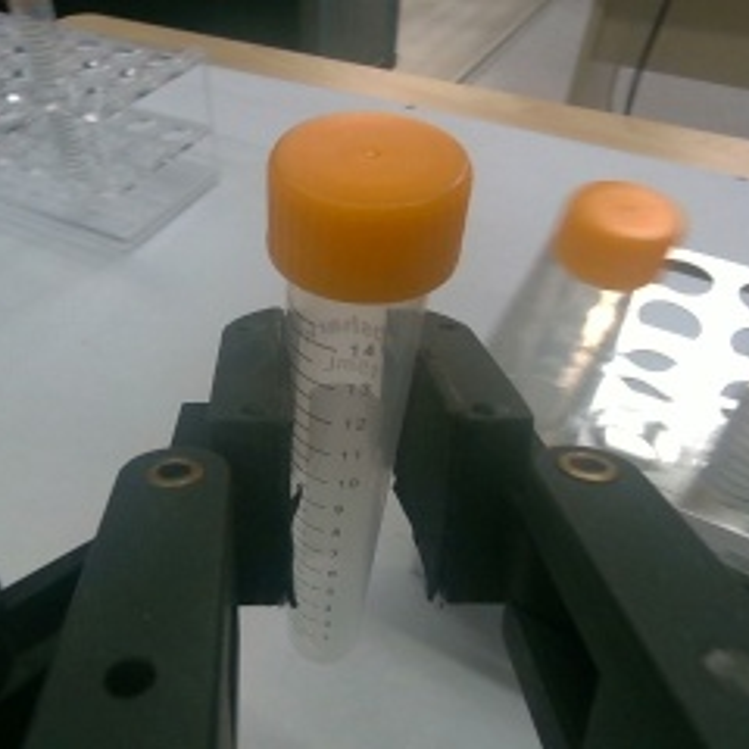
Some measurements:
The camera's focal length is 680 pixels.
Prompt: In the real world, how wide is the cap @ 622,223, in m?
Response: approx. 0.019 m

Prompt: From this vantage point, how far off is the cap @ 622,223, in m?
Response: approx. 0.119 m

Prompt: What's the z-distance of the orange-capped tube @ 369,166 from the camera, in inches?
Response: approx. 2.3 in

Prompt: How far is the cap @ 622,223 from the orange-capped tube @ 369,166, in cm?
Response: approx. 8.0 cm

